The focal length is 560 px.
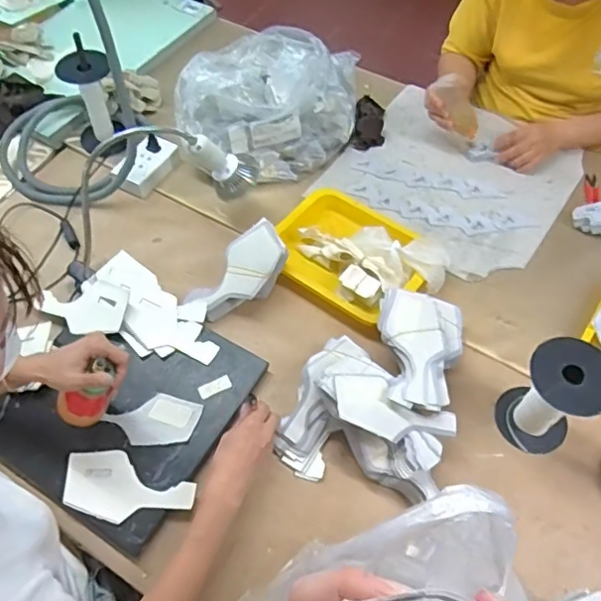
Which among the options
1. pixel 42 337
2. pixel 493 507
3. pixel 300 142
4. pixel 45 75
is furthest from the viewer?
pixel 45 75

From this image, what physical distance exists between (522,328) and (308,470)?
0.40 m

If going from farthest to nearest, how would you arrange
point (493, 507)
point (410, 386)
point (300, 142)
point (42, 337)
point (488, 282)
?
point (300, 142) > point (488, 282) > point (42, 337) > point (410, 386) > point (493, 507)

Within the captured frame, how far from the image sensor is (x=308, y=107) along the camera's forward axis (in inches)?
39.16

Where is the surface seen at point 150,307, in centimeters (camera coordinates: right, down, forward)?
(-23.0, 1.1, 86.1)

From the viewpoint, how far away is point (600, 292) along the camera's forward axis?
0.89m

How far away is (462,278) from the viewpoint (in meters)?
0.93

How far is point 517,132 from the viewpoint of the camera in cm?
102.7

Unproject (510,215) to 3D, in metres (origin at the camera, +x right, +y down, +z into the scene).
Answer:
(0.368, -0.149, 0.989)

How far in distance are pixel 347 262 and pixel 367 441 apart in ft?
0.96

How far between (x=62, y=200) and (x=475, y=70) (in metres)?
0.86

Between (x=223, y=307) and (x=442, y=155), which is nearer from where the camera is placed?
(x=223, y=307)

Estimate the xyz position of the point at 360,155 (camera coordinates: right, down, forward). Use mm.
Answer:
(115, -278, 1076)

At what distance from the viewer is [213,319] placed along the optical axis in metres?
0.88

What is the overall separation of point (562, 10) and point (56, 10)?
3.427ft

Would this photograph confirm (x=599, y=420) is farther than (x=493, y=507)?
Yes

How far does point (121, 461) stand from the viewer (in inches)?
29.69

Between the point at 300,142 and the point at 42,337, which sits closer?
the point at 42,337

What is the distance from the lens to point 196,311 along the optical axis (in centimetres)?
86.3

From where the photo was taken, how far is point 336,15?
2.39m

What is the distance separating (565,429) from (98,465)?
0.64 meters

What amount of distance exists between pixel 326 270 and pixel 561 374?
39.9cm

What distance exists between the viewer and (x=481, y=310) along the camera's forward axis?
901 millimetres
